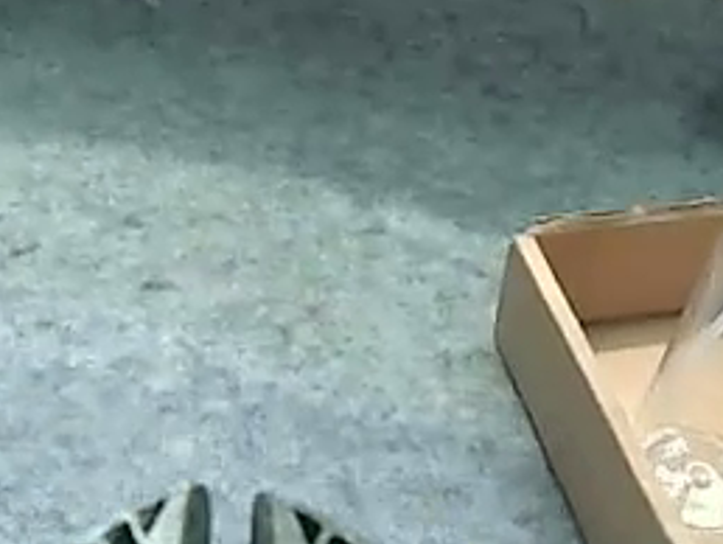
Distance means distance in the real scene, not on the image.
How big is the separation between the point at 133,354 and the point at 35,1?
0.174m

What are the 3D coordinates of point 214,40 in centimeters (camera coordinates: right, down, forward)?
(-5.3, -8.3, 45.1)

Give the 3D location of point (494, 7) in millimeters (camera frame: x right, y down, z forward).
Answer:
(51, -101, 485)

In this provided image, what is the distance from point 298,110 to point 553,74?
97mm

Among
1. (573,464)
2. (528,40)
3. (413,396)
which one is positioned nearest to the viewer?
(573,464)

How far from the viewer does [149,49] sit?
44.3 centimetres

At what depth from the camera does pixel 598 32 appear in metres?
0.480

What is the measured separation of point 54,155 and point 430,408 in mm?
148

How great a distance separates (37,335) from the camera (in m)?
0.346

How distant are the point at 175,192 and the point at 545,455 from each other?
142mm

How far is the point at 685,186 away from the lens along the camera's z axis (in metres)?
0.423

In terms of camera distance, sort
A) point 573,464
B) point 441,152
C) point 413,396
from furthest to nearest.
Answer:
point 441,152, point 413,396, point 573,464

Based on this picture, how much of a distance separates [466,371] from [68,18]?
0.205m

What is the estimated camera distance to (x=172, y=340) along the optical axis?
350mm

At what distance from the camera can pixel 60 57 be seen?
435mm

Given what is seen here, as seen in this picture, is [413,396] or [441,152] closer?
[413,396]

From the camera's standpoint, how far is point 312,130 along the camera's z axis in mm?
422

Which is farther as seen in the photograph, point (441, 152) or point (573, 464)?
point (441, 152)

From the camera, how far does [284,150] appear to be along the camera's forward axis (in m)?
0.413

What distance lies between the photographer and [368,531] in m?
0.313

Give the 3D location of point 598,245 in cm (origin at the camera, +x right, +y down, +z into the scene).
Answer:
(6.5, -0.7, 34.9)

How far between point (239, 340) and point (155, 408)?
0.108 ft
